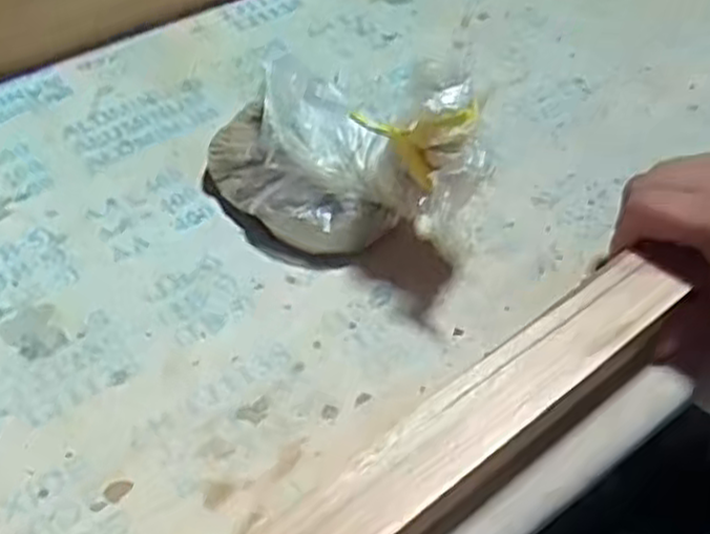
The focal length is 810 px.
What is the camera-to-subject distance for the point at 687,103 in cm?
55.2

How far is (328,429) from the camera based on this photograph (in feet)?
1.271

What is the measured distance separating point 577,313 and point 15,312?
287 mm

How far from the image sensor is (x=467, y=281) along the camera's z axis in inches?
17.54

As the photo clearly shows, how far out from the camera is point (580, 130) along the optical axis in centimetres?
52.7

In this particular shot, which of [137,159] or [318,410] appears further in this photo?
[137,159]

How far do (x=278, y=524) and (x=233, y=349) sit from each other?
121 millimetres

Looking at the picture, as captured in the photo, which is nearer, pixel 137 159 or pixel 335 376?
pixel 335 376

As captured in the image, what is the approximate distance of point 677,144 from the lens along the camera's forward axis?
544 millimetres

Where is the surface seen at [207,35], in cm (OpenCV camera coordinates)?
(-10.6, -16.7, 58.1)

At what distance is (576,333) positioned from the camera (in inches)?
14.84

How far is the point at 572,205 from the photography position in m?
0.489

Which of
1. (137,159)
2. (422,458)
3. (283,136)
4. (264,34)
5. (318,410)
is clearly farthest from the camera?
(264,34)

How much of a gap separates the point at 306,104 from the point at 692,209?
0.210 metres

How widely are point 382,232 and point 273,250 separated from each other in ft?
0.218

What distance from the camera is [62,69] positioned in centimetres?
56.3

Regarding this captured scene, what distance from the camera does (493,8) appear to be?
619mm

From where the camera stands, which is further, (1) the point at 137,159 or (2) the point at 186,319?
(1) the point at 137,159

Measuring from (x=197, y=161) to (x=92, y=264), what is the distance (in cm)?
9.8

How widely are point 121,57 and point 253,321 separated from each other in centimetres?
25.4

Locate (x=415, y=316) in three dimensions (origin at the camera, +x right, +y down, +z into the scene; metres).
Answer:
(0.032, 0.027, 0.433)

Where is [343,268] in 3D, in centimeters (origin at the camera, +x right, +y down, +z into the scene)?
(-0.6, 0.1, 44.5)

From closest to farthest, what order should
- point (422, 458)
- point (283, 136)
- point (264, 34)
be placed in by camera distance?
point (422, 458), point (283, 136), point (264, 34)
